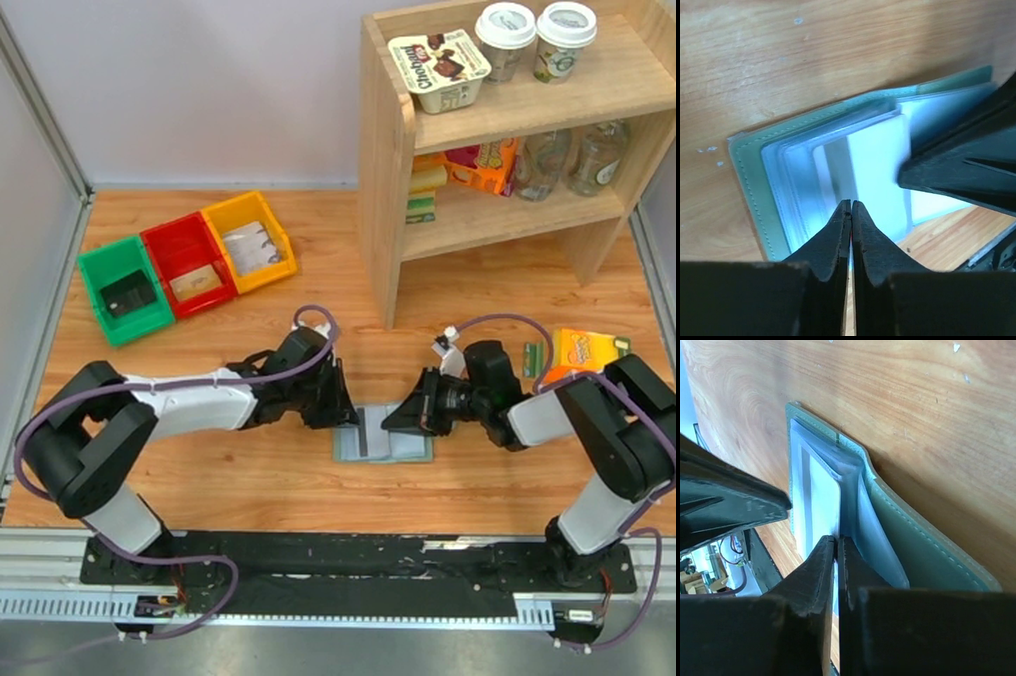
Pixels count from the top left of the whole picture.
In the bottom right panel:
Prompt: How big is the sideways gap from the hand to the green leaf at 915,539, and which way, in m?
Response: About 0.036 metres right, I think.

